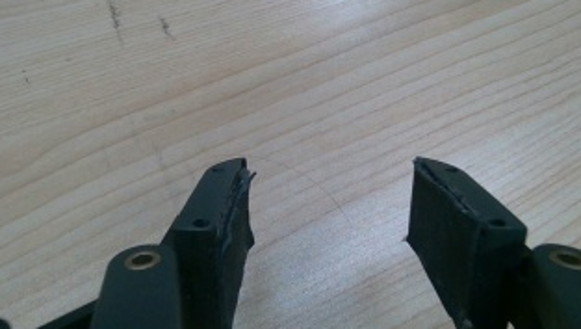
the surface at x=453, y=138 depth value (millimetres): 159
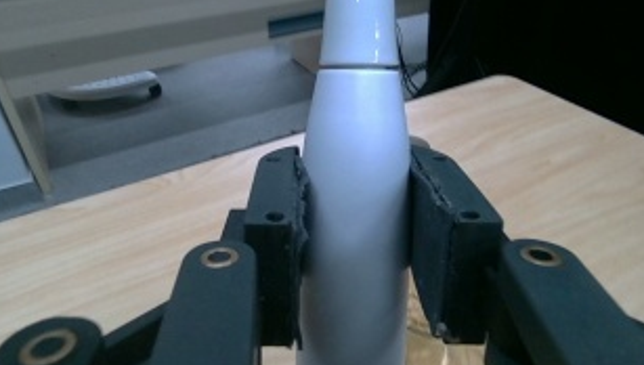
the surface at x=590, y=168 depth value (millimetres): 482
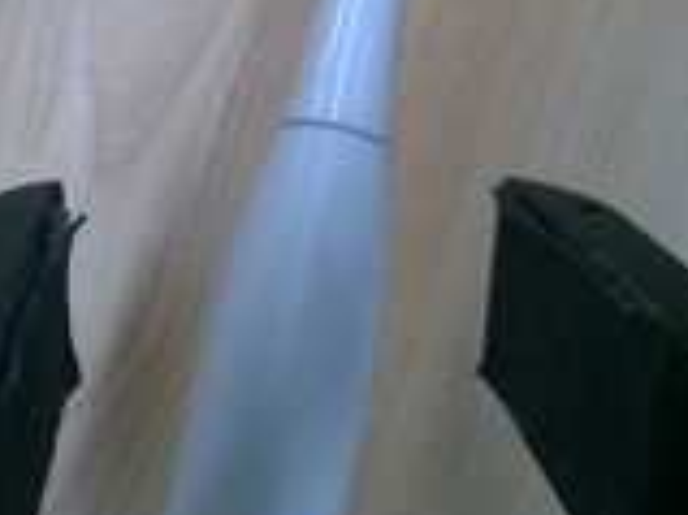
the surface at x=421, y=257 depth value (millimetres): 152
